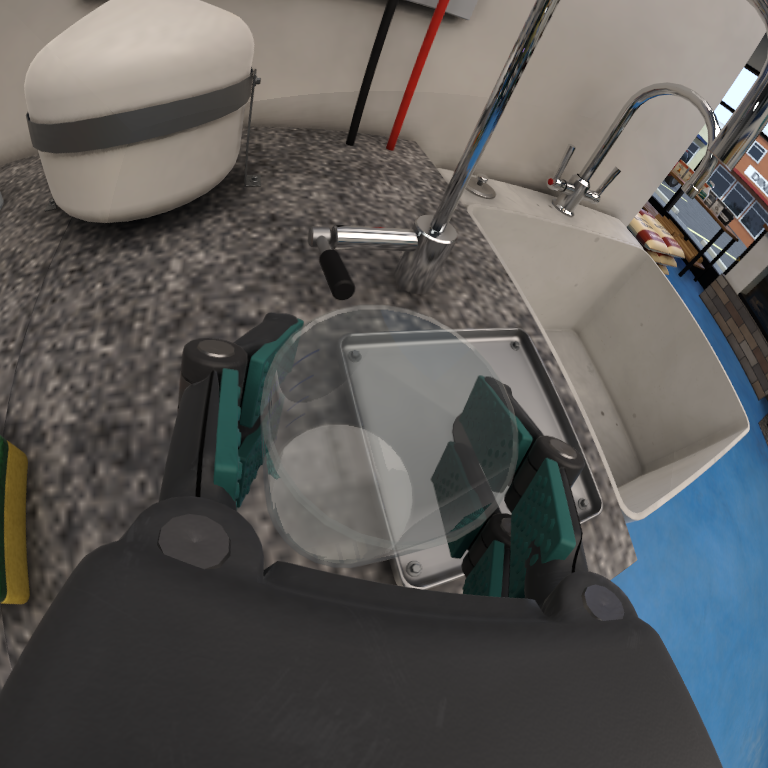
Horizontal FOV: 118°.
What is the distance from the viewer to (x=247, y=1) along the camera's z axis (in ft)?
0.837

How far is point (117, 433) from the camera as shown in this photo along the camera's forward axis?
185 mm

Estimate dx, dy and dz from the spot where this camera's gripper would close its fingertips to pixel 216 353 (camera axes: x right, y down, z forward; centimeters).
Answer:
(-3.4, -2.1, -5.1)

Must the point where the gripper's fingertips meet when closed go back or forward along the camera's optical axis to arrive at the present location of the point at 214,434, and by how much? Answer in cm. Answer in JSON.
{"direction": "back", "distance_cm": 7.4}

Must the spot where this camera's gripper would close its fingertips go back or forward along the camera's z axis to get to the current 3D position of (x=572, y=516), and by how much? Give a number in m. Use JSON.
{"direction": "back", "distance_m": 0.063}

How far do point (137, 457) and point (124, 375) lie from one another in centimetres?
5.9

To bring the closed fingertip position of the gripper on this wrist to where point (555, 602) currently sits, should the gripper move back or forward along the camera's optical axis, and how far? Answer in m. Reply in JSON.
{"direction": "back", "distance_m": 0.085}

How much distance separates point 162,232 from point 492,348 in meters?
0.308

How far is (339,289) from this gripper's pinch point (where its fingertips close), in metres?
0.101

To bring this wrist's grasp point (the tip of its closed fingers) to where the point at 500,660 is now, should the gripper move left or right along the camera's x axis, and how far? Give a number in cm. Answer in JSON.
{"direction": "right", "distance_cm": 1.6}

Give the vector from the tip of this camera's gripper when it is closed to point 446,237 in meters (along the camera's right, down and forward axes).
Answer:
(0.051, -0.126, 0.138)

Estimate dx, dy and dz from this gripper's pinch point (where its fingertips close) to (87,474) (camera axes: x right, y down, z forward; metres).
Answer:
(-0.171, 0.039, 0.038)

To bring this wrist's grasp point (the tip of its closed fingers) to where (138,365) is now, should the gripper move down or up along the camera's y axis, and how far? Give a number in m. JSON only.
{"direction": "up", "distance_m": 0.027}

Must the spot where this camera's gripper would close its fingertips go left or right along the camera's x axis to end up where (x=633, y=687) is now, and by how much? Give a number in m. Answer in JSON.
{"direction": "right", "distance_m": 0.033}

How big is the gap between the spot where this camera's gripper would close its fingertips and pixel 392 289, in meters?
0.202

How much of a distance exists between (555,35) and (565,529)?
2.222 feet

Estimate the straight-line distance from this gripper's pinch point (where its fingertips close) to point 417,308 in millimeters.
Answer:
193

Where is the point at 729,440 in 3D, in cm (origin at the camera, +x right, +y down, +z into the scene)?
(64.6, 10.6, 48.0)

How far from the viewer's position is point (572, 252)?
0.662 metres

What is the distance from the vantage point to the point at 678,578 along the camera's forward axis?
1243 mm
